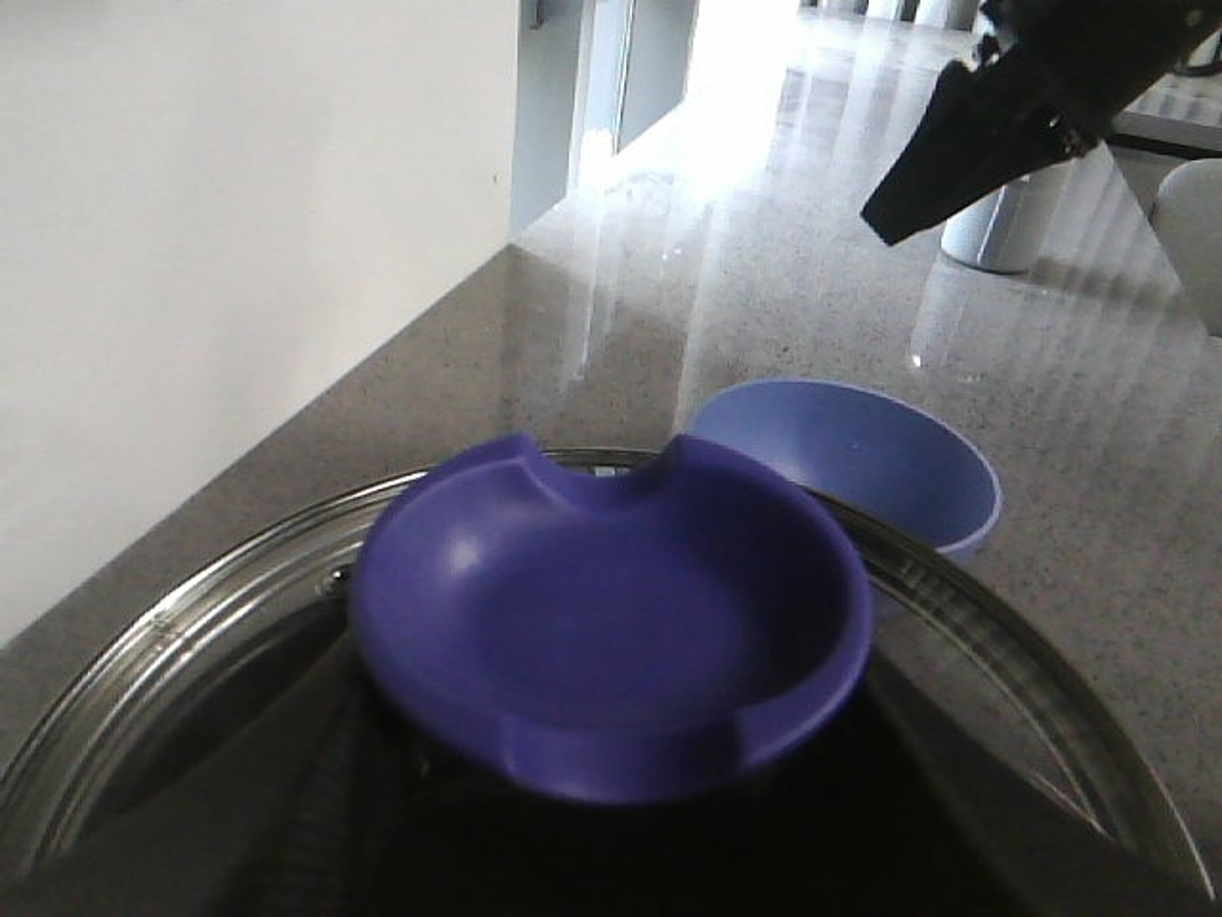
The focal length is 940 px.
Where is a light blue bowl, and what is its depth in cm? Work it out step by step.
Location: (862, 447)
Endpoints: (731, 388), (1000, 513)
Span in the image = √((1000 − 731)² + (513 − 388)²) = 297 px
Physical span ≈ 14.9 cm
Distance = focal length × physical span / span in the image = 940 × 14.9 / 297 = 47.2 cm
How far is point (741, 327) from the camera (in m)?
0.72
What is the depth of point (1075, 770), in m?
0.15
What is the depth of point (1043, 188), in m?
0.84
